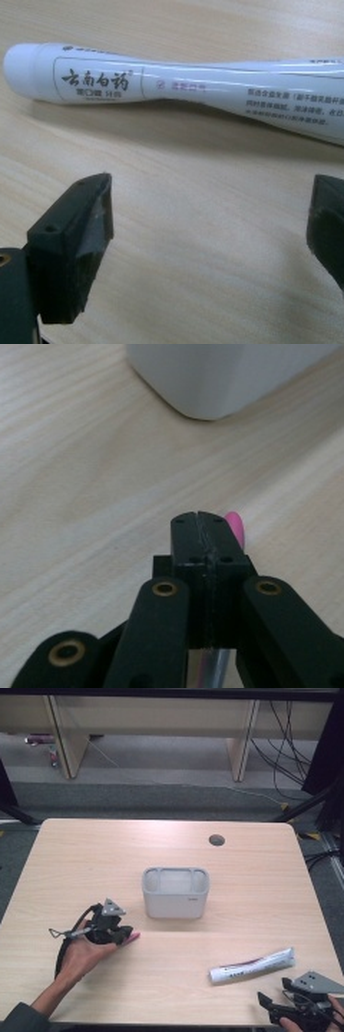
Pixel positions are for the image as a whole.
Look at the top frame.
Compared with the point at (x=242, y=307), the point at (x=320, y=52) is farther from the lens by 0.052 m.
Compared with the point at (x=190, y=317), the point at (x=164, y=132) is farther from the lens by 0.040 m.
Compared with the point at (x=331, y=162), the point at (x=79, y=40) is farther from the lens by 0.061 m.
